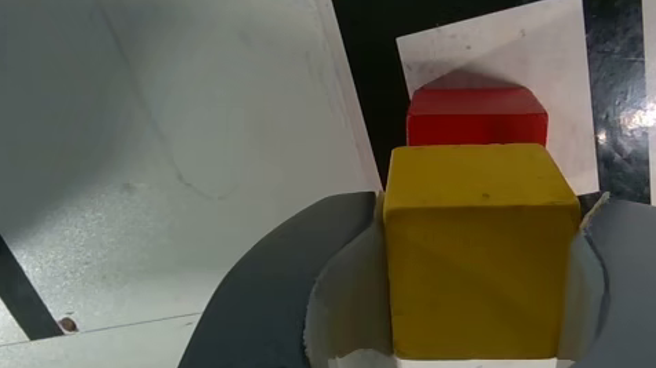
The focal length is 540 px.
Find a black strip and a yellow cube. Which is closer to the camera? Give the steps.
Black strip: pixel (22, 303), depth ≈ 25.1 cm
Yellow cube: pixel (481, 218), depth ≈ 10.2 cm
Compare the depths: 10.2 < 25.1
Closer: yellow cube
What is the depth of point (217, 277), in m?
0.23
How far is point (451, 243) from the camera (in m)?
0.10
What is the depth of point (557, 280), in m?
0.11
